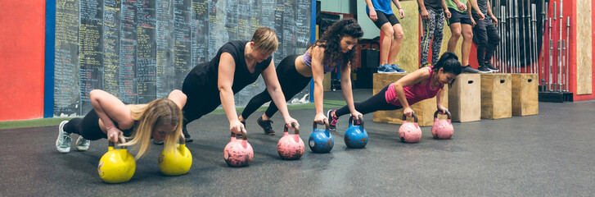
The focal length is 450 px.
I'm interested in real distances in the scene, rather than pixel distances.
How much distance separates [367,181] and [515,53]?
286 inches

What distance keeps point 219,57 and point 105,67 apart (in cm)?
333

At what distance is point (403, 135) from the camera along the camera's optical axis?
3.36 m

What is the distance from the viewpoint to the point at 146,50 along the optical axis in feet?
19.3

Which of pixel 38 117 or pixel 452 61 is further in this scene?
pixel 38 117

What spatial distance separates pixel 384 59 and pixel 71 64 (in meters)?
3.57

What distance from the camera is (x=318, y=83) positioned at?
317 centimetres

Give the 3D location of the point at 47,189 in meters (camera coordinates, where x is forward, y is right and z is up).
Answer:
(1.98, -1.09, -0.40)

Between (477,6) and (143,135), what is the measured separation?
14.5 ft

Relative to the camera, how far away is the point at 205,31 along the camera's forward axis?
643 cm

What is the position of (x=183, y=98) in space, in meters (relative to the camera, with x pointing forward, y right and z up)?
(2.90, -0.73, 0.00)

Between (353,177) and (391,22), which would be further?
(391,22)

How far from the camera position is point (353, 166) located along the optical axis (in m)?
2.49

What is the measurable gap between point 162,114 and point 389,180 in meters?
1.09

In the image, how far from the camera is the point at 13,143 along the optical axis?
3361 millimetres

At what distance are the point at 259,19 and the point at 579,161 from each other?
16.9ft

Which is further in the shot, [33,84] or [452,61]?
[33,84]

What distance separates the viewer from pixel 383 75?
4762 millimetres

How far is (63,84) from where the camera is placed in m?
5.20

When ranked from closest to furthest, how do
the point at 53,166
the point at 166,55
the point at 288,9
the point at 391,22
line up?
the point at 53,166, the point at 391,22, the point at 166,55, the point at 288,9

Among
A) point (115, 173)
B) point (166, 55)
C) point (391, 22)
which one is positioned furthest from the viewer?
point (166, 55)

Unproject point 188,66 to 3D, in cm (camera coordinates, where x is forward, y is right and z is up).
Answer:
(633, -152, 45)

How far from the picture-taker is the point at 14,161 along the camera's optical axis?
265 centimetres
